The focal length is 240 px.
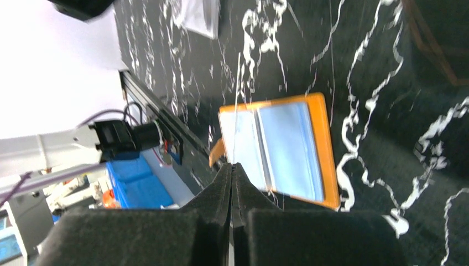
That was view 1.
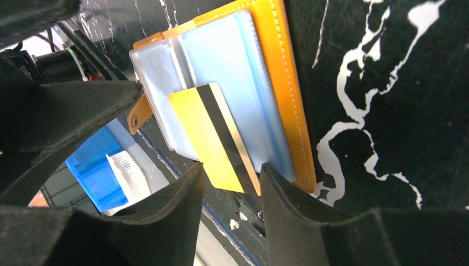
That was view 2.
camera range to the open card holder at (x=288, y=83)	10.9 cm.
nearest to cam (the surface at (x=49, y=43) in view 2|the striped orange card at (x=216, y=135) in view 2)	The striped orange card at (x=216, y=135) in view 2.
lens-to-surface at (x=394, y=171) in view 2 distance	9.6 cm.
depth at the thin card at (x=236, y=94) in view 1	29.8 cm.
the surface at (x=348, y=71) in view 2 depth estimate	9.0 cm.
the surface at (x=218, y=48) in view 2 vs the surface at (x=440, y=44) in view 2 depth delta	5.6 cm.
